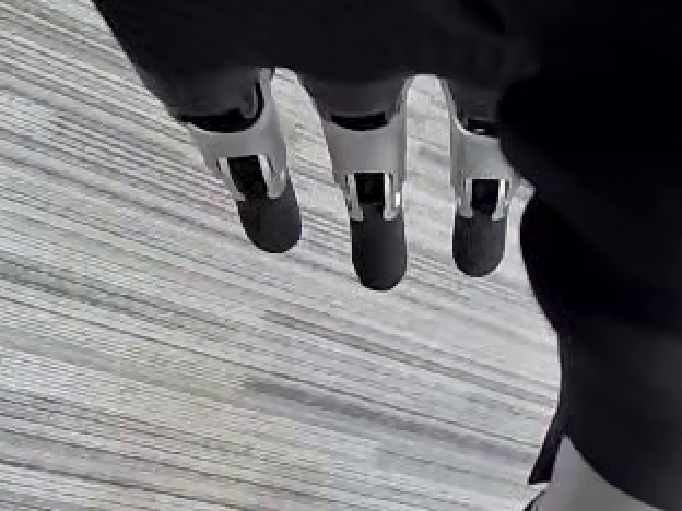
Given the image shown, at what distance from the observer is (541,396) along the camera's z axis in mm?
690

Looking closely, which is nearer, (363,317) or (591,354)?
(591,354)

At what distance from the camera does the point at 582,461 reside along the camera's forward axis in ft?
0.300

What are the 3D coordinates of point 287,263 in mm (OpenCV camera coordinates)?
(-49, 10, 650)

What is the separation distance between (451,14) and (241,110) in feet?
0.250

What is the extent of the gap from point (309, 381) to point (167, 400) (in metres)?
0.124

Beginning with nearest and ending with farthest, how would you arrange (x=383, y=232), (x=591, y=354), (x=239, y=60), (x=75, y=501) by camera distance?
(x=591, y=354) < (x=239, y=60) < (x=383, y=232) < (x=75, y=501)

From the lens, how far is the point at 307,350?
0.630 meters

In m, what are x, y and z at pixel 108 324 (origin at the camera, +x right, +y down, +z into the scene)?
(-0.192, 0.062, 0.589)

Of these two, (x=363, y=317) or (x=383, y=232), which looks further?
(x=363, y=317)

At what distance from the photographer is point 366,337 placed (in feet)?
2.136

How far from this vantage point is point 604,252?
66mm

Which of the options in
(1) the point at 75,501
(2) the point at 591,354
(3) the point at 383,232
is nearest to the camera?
(2) the point at 591,354

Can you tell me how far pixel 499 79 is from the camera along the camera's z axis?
84mm

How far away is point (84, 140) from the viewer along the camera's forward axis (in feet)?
2.073

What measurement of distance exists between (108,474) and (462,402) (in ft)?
1.085

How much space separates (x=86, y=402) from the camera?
1.855 feet

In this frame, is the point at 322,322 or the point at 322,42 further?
the point at 322,322

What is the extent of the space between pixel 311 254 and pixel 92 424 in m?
0.243

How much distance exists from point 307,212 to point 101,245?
18.2 cm

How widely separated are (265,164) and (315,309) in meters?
0.483

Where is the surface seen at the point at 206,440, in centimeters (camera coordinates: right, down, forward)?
(-11.6, 16.2, 57.9)

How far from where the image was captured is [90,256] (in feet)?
1.978
